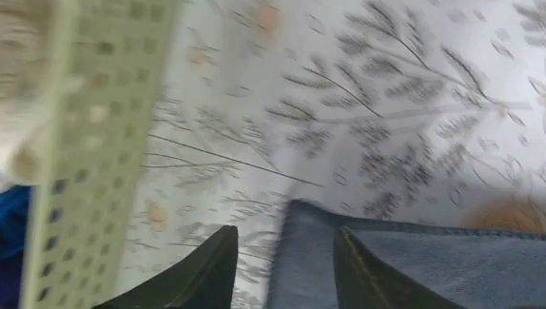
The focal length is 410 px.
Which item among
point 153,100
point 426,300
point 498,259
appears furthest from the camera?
point 153,100

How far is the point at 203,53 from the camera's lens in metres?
0.215

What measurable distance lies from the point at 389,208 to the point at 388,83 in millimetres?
63

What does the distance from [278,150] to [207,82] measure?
0.051 meters

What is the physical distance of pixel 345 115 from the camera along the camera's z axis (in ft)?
0.660

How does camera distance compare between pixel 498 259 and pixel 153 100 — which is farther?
pixel 153 100

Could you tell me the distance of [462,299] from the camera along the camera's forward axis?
20.4 centimetres

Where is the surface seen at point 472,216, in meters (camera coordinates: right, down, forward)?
(0.098, 0.030, 0.194)

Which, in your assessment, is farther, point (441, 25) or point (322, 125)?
point (322, 125)

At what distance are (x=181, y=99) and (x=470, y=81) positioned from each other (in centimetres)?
14.4

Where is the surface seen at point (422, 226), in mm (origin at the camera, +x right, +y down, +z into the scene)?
(76, 37, 202)

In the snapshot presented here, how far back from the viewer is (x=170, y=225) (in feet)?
0.810

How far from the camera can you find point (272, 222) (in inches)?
8.91

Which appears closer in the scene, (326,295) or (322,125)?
(322,125)

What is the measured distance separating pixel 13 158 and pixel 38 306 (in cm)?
7.2

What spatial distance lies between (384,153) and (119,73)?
0.420 ft

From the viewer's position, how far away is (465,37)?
0.178 meters

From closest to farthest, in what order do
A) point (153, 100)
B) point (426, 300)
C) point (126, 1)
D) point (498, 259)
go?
point (426, 300) < point (126, 1) < point (498, 259) < point (153, 100)

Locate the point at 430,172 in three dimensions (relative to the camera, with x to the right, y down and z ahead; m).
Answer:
(0.077, 0.009, 0.195)

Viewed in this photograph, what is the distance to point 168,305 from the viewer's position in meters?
0.077

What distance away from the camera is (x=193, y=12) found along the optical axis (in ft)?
0.694

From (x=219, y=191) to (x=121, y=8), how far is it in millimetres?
105

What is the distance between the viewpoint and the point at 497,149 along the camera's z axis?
0.603 ft
